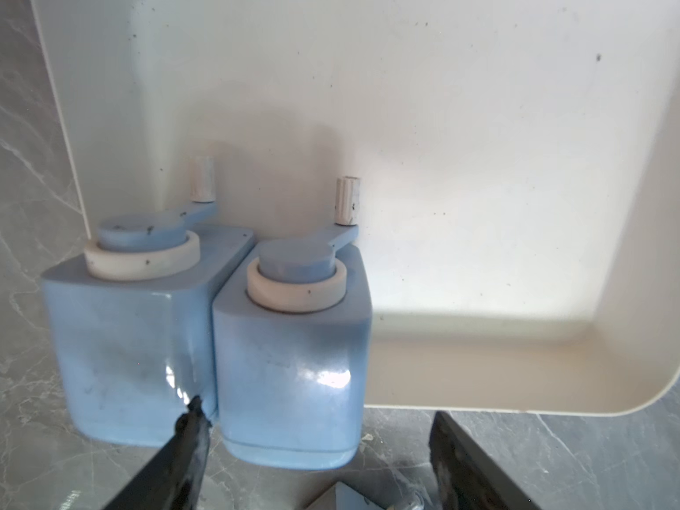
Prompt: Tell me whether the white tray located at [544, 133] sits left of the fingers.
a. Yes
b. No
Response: b

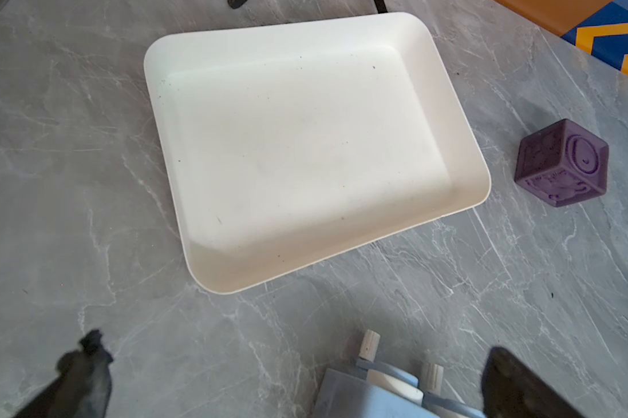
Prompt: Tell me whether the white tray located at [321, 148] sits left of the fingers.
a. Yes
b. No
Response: b

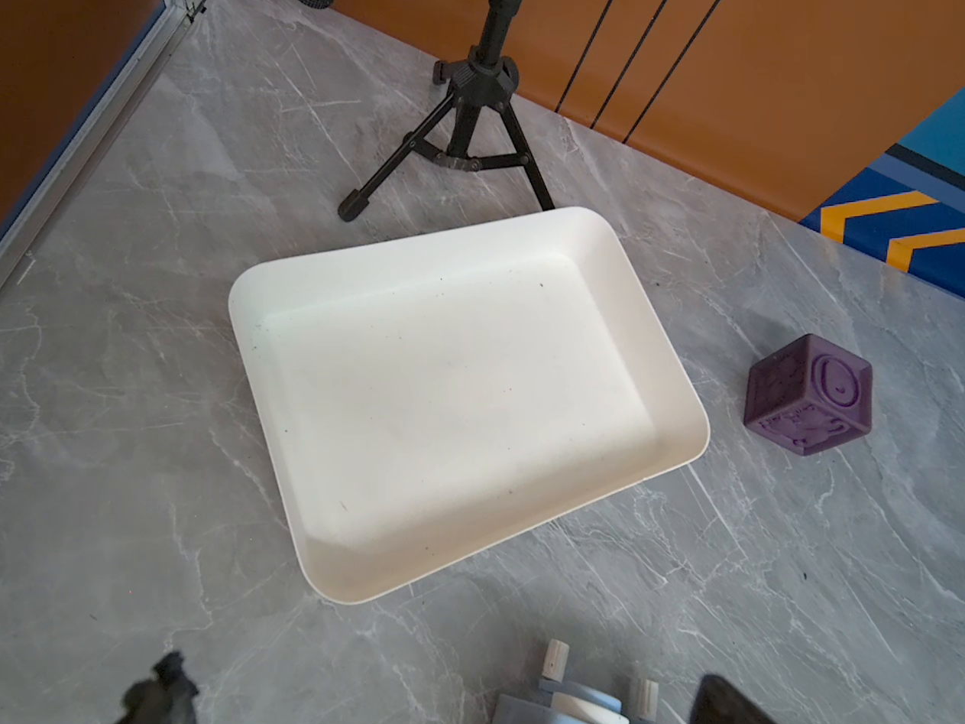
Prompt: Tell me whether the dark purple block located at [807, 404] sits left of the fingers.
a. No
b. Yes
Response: a

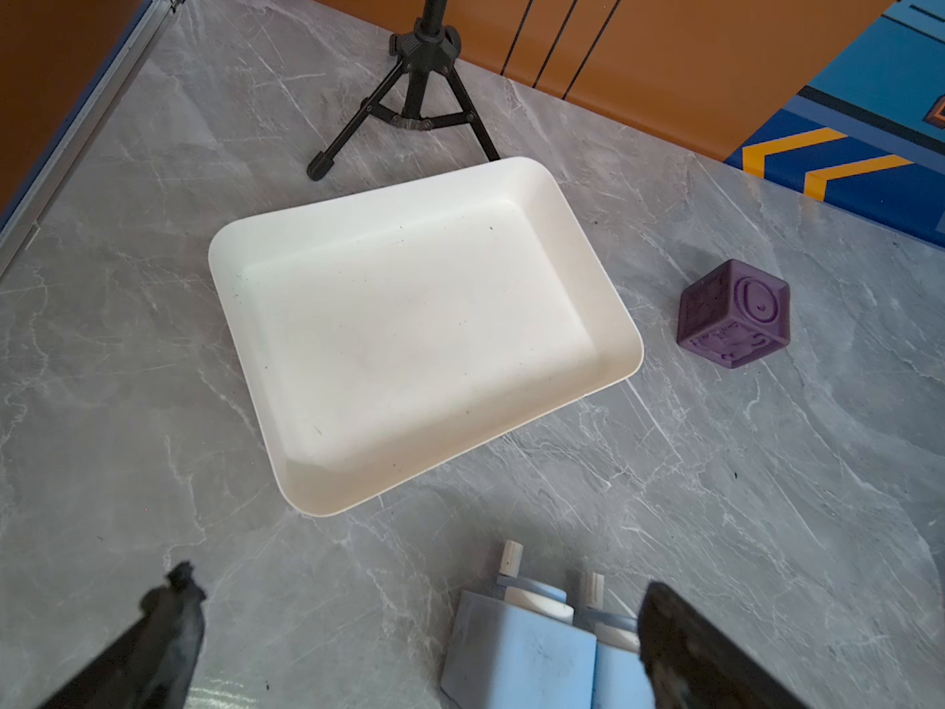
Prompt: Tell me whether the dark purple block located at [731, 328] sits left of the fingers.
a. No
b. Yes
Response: a

